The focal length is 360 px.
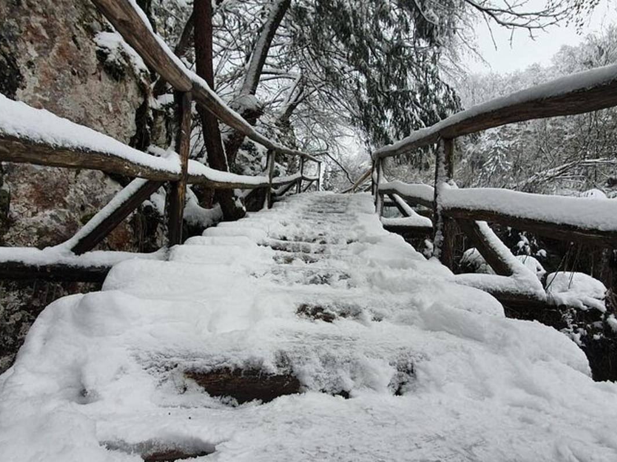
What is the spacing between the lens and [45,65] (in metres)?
2.63

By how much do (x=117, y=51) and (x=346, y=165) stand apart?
16155 millimetres

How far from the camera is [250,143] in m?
7.89

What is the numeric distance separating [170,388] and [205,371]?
10 centimetres

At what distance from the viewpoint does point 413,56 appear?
669 centimetres

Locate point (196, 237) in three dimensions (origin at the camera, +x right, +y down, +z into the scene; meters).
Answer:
(-0.76, 0.04, 2.42)

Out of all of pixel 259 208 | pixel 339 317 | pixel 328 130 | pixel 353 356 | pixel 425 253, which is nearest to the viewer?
pixel 353 356

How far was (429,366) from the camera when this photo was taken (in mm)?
1148

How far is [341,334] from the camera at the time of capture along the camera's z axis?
1.38m

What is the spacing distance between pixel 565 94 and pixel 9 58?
3.25 metres

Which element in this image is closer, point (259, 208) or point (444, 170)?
point (444, 170)

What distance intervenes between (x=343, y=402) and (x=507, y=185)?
7081 mm

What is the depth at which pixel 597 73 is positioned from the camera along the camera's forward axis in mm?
1302

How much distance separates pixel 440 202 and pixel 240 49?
586 cm

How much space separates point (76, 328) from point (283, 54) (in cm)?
792

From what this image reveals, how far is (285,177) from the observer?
6547mm

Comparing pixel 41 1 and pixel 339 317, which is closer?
pixel 339 317

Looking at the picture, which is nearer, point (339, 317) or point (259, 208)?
point (339, 317)

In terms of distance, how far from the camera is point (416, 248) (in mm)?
5016

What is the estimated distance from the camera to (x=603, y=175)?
19.1ft

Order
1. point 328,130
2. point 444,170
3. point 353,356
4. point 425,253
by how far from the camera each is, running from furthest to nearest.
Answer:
point 328,130, point 425,253, point 444,170, point 353,356

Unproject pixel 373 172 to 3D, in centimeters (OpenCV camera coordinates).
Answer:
(108, -96, 601)

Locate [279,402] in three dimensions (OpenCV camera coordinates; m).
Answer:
(-0.08, 0.48, 1.00)
